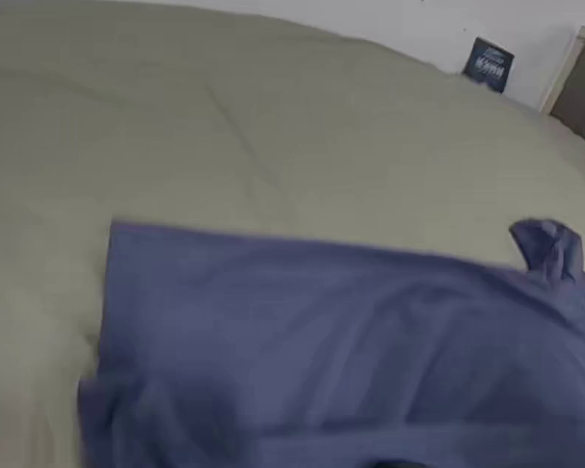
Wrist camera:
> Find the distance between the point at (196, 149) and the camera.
41.4 centimetres.
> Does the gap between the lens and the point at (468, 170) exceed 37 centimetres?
Yes.
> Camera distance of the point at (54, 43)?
53.7 centimetres.
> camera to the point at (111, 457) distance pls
18.2 centimetres.
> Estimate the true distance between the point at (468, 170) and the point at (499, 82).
90.8 centimetres.
